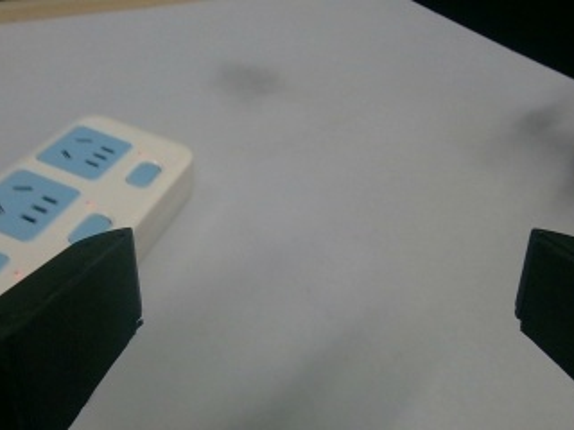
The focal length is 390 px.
1. which is deeper the point at x=97, y=301 or the point at x=72, y=49
the point at x=72, y=49
2. Camera-to-point at x=65, y=205 range? Roughly is fine.
about 18 centimeters
3. Depth check: is the point at x=191, y=339 in front of the point at x=9, y=142 from the camera's point of view? Write 1 for yes and 0 for no.
1
4. Quick check: how far is the point at x=9, y=142 from the point at x=65, y=205? Roughly is fine.
about 10 centimeters
5. Could you tell me how far apart the point at x=347, y=382 and the point at x=191, y=339 really are? Roughly is fine.
about 7 centimeters
6. Could you estimate how far the point at x=128, y=189 is from the camera? Roughly is fine.
about 19 centimeters
7. How far does the point at x=347, y=382 lie from the point of view of this shot? Roughly is fine.
about 18 centimeters
